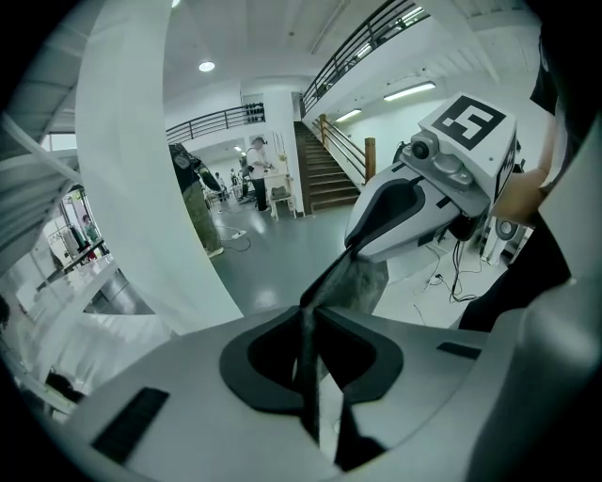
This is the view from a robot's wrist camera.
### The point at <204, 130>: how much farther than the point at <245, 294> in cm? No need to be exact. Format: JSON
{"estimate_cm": 256}

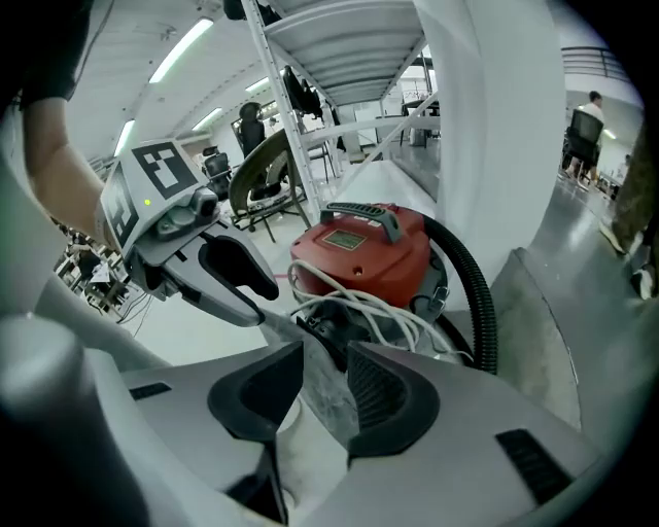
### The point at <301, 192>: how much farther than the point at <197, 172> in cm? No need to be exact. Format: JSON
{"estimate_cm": 61}

